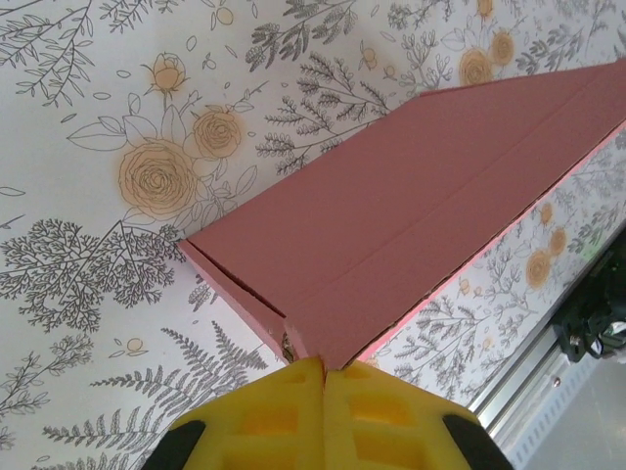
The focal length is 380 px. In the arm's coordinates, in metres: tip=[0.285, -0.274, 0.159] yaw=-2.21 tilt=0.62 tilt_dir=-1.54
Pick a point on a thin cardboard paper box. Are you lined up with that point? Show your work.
Thin cardboard paper box: pixel (323, 261)
Where the gripper would land if it went straight down: (199, 279)
Error right in the image ~ 0.016 m
Error up in the image ~ 0.023 m
Image right, in the arm's axes = (cos(yaw), sin(yaw)) = (cos(-2.21), sin(-2.21)) = (-0.597, -0.803)
Image up, in the arm's axes = (-sin(yaw), cos(yaw)) = (0.803, -0.597)
Move = error right * image right + error up * image up = 0.016 * (-0.597, -0.803) + 0.023 * (0.803, -0.597) = (0.009, -0.027) m
Goal = tip + move = (0.285, -0.274) + (0.009, -0.027) = (0.294, -0.301) m
Length of the move = sqrt(0.009**2 + (-0.027)**2) = 0.028 m
Lined up (within 0.02 m)? 0.028 >= 0.02, so no
